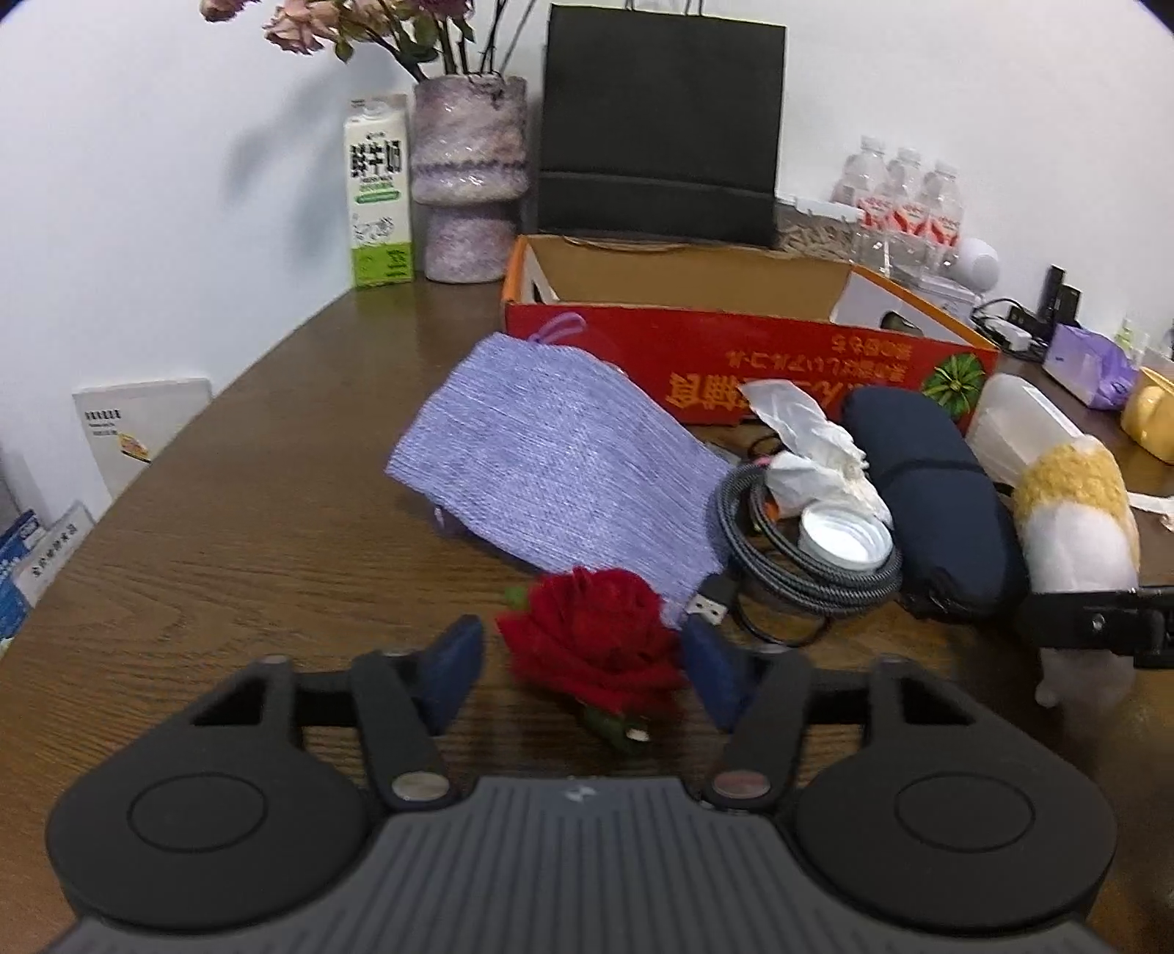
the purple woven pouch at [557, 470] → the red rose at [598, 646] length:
8.9 cm
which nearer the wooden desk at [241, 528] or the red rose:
the red rose
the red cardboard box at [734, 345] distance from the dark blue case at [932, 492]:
13.0 cm
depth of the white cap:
21.3 cm
